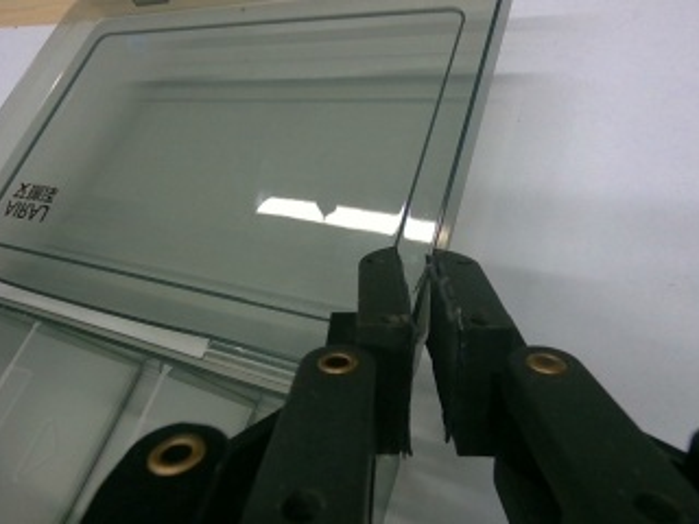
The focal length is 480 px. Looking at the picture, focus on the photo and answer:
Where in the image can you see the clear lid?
(241,197)

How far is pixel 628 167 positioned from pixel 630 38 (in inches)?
2.18

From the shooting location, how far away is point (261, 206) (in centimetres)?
18.0

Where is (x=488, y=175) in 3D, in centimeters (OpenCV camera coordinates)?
(4.6, -2.8, 15.4)

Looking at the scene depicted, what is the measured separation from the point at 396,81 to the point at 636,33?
0.086 meters

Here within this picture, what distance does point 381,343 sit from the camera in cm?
7.4

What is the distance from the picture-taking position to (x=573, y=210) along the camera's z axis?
0.138m

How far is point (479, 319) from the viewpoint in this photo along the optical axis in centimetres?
7.3

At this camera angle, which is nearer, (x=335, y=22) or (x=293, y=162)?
(x=293, y=162)

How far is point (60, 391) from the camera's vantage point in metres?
0.154

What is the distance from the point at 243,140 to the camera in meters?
0.202

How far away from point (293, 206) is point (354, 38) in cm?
8.6

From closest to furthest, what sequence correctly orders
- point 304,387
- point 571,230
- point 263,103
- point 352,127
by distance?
point 304,387 → point 571,230 → point 352,127 → point 263,103

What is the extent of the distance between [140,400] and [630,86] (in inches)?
7.49

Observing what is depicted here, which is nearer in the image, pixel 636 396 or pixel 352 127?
pixel 636 396

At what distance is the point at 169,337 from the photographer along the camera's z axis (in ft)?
0.327

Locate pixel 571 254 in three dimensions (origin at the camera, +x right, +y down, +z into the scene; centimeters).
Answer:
(6.3, -0.2, 13.2)

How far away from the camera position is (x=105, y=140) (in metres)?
0.237
